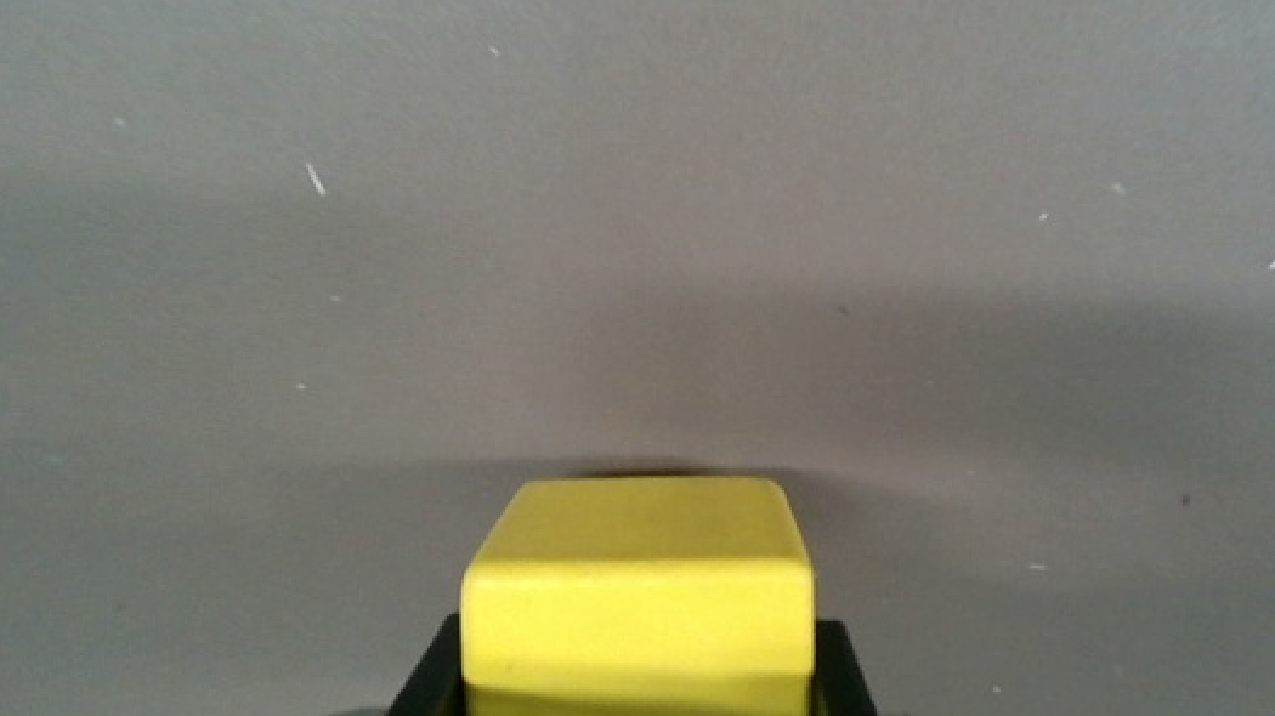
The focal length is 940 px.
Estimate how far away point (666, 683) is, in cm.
13.2
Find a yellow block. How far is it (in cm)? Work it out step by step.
Position in the image: (637, 610)
Endpoints: (467, 682), (807, 682)
Span in pixels = 807 - 467 = 340 px
Actual span ≈ 4.8 cm
Depth = focal length × actual span / span in pixels = 940 × 4.8 / 340 = 13.3 cm
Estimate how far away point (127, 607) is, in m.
0.206
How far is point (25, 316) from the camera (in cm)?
19.1
